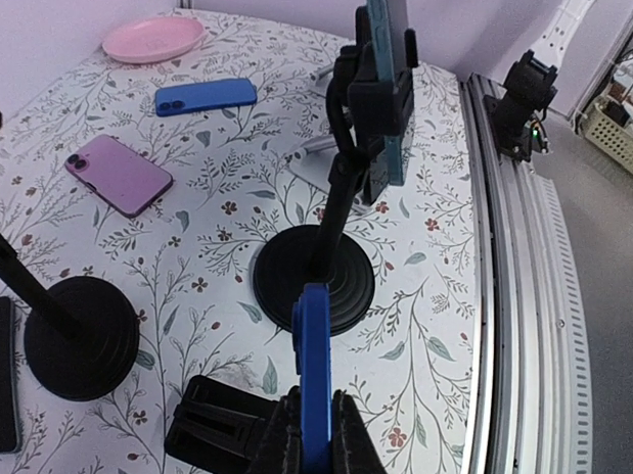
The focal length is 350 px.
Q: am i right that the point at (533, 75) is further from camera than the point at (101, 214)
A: yep
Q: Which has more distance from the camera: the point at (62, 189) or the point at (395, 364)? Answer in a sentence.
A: The farther one is the point at (62, 189).
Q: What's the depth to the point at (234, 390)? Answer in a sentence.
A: The depth is 245 millimetres.
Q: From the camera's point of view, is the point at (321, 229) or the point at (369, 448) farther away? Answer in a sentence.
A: I'd go with the point at (321, 229).
